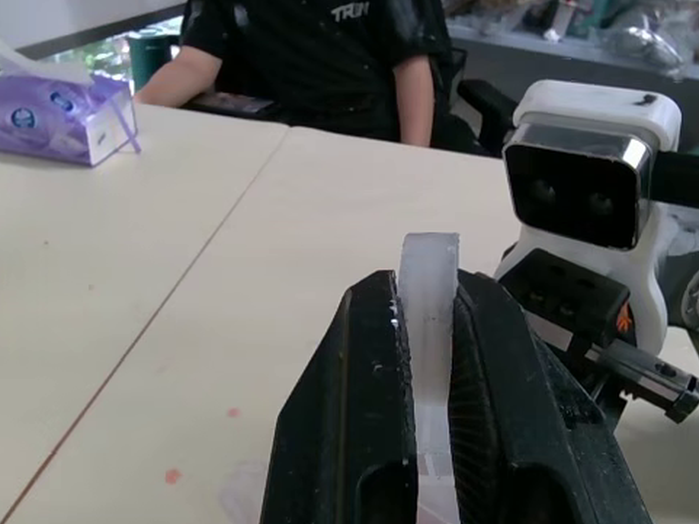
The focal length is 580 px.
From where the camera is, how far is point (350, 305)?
0.084m

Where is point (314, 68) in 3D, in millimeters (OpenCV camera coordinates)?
(-63, -340, 995)

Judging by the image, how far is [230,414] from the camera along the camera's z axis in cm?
31.4

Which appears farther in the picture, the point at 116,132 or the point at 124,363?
the point at 116,132

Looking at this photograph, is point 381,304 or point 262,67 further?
point 262,67

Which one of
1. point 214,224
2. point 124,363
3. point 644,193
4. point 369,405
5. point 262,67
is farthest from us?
point 262,67

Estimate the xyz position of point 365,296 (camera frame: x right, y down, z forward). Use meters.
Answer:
(0.002, 0.005, 0.086)

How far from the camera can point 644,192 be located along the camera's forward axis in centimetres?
15.8

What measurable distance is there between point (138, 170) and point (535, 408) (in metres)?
0.532

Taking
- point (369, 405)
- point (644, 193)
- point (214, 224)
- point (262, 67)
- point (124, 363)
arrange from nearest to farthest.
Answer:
point (369, 405)
point (644, 193)
point (124, 363)
point (214, 224)
point (262, 67)

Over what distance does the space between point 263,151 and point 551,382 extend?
55.9cm

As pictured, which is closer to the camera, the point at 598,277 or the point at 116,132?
the point at 598,277

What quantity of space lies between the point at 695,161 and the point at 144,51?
1385 millimetres

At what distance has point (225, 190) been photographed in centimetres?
52.5

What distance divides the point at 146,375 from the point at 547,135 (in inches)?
10.38

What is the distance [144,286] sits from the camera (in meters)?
0.399

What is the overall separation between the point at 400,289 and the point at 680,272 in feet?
0.660

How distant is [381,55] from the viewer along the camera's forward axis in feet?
3.355

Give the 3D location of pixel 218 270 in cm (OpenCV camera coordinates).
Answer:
(-9.7, 0.6, 42.3)

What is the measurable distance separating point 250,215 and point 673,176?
15.00 inches

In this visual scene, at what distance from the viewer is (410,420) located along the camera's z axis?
65 mm

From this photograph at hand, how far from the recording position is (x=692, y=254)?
237 millimetres

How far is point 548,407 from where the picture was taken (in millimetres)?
64
